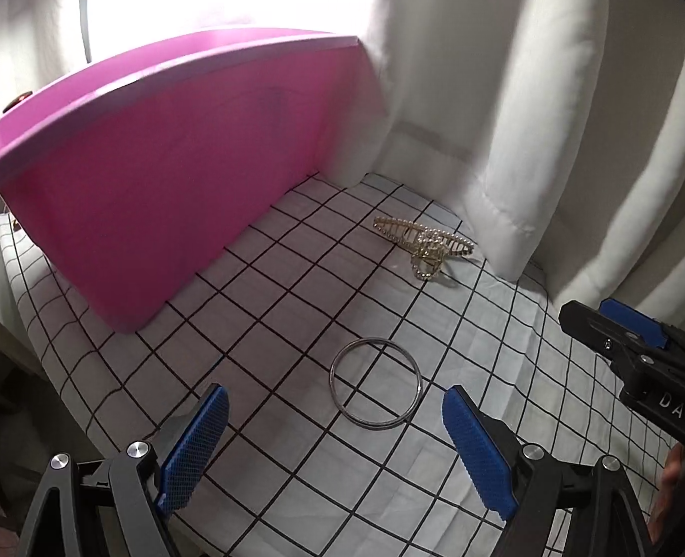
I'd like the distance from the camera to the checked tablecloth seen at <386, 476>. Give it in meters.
0.142
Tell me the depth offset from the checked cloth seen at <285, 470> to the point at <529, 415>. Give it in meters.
0.043
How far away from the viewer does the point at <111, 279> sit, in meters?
0.138
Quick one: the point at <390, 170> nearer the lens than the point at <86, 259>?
no
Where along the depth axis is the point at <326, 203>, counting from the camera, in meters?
0.297
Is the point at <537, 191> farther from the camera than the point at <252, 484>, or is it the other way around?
point at <537, 191>
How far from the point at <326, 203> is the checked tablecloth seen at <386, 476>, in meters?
0.242
